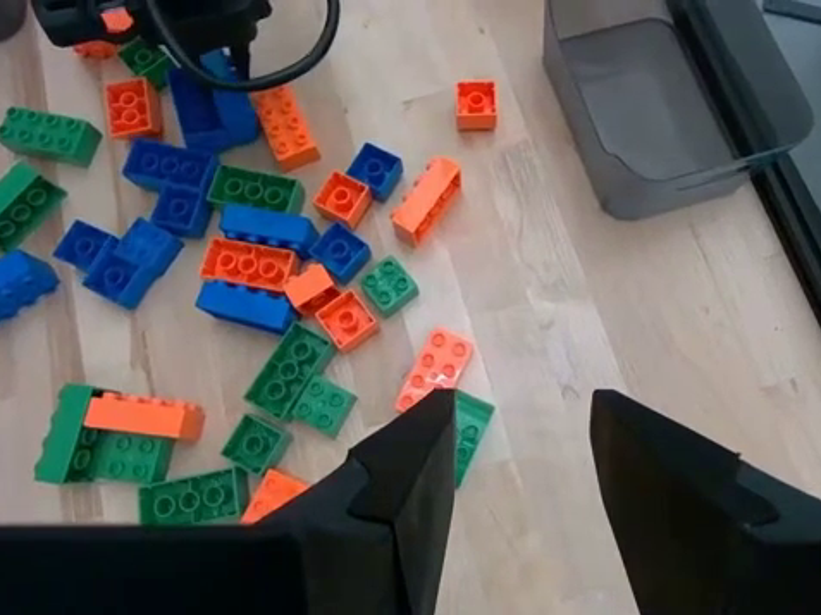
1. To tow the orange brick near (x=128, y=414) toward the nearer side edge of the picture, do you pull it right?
No.
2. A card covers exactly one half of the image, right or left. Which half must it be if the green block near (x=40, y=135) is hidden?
Left.
